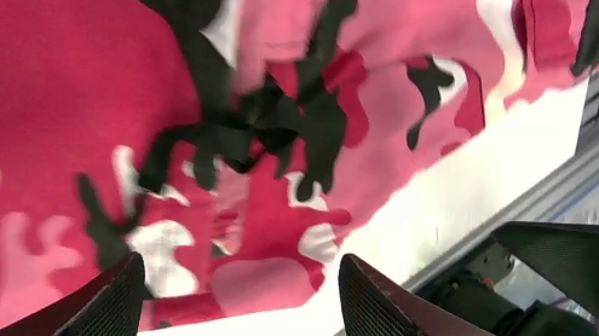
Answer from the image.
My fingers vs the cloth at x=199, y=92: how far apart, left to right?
0.7 inches to the left.
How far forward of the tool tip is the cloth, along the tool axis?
3.7 inches.
